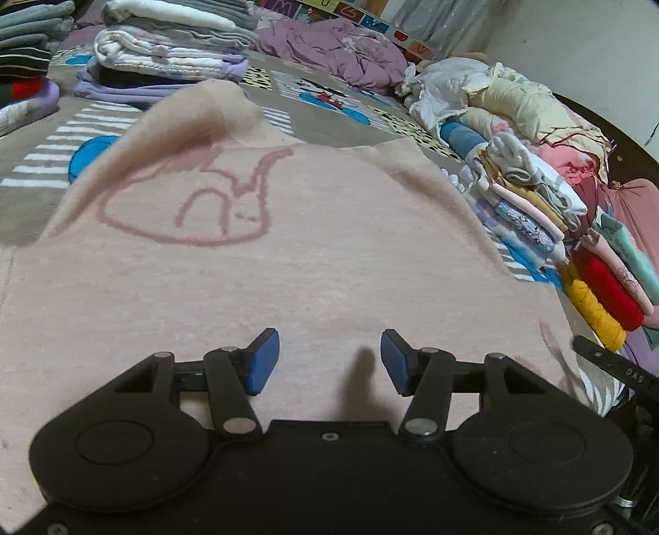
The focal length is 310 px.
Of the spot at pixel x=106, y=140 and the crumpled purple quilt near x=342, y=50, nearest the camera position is the spot at pixel x=106, y=140.
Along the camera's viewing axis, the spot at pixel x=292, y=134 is 15.9 in out.
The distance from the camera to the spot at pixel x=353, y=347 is 6.9 in.
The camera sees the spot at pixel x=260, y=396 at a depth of 5.3 in.
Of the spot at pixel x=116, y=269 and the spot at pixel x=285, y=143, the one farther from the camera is the spot at pixel x=285, y=143.
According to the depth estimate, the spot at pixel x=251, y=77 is 23.9 in from the camera.
